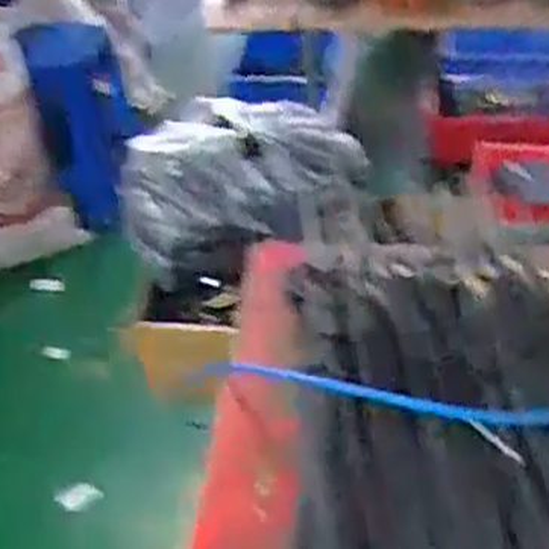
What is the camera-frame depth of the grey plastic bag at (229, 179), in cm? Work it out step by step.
Edge pixels: (119, 175), (366, 175)
True span parallel to the image plane ~ 37.1 cm
Apparent span = 366 - 119 = 247 px
Focal length ~ 1010 px
Distance = focal length * true span / apparent span = 1010 * 37.1 / 247 = 151.7 cm
